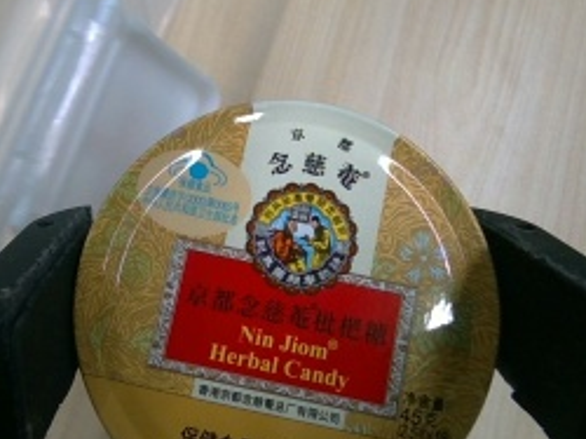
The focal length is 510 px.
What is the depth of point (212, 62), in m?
0.23
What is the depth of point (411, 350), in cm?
7.5
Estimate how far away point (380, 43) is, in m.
0.23
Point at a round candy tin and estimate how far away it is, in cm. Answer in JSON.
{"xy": [289, 294], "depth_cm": 7.6}
